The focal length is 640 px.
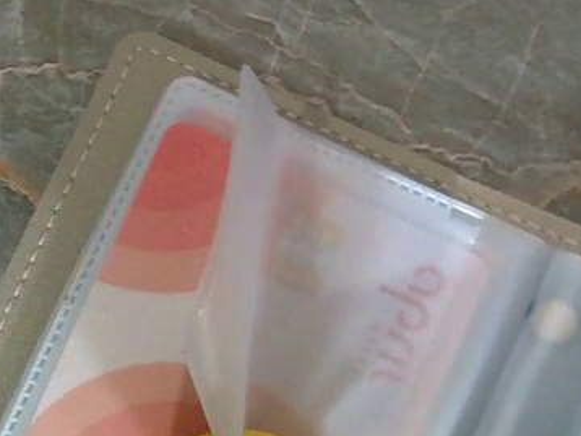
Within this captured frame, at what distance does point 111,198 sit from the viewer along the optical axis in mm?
106

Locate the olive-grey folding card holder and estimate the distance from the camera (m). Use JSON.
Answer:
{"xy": [21, 331], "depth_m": 0.103}

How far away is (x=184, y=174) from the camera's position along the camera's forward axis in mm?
105

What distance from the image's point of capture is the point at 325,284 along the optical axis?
10.1 centimetres

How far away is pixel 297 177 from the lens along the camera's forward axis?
0.340 feet

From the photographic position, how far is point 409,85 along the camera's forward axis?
0.355 feet

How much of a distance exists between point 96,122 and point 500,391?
79 mm

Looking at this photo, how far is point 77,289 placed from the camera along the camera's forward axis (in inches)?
4.06

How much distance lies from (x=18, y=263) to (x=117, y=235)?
0.73 inches

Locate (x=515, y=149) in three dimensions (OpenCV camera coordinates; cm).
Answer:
(3.7, -1.1, 10.7)

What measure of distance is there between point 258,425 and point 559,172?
0.207ft

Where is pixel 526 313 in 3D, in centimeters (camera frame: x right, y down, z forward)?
(3.6, 1.5, 10.1)

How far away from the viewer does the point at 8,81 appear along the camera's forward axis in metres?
0.109

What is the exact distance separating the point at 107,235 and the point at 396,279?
4.8cm

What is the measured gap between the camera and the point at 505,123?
10.7 centimetres
